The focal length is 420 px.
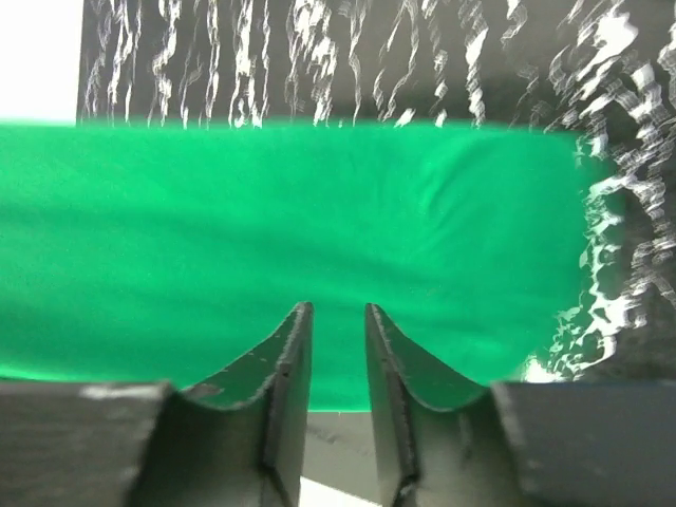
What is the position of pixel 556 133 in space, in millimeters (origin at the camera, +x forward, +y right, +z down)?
(402, 209, -122)

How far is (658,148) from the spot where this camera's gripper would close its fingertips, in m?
0.375

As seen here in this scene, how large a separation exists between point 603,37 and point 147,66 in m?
0.644

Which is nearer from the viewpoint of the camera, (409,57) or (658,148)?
(658,148)

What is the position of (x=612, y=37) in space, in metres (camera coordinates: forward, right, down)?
(0.382, 0.252, -0.206)

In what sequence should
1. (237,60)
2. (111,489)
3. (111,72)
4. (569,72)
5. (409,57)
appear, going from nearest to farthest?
1. (111,489)
2. (569,72)
3. (409,57)
4. (237,60)
5. (111,72)

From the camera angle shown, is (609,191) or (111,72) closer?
(609,191)

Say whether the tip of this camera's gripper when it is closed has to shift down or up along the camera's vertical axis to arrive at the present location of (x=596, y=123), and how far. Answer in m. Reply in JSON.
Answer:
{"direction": "up", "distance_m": 0.147}

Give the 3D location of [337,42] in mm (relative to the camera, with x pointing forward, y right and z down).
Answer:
(513, -6, -269)

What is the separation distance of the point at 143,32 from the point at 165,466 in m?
0.817

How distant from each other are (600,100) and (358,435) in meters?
0.435

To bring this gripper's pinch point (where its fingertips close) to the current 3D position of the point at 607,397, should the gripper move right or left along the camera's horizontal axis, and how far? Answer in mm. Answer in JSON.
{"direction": "right", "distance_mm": 24}

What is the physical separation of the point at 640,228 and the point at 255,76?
49.3cm

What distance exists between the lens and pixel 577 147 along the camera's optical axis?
1.290ft

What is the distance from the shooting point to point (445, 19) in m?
0.453

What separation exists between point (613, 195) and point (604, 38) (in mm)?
149

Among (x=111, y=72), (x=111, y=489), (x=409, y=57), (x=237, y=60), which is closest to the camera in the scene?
(x=111, y=489)

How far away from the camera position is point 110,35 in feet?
2.355

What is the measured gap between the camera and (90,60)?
0.742 m

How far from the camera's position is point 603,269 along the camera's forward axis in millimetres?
382

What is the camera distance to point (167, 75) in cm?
65.0

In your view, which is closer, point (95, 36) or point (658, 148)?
point (658, 148)

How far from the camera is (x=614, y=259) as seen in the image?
378 millimetres

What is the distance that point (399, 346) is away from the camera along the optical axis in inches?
4.01

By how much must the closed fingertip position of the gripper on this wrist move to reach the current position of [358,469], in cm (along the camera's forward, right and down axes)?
(33.7, 2.1, 23.1)

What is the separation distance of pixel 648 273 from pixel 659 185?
0.079 meters

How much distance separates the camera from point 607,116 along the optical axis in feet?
1.254
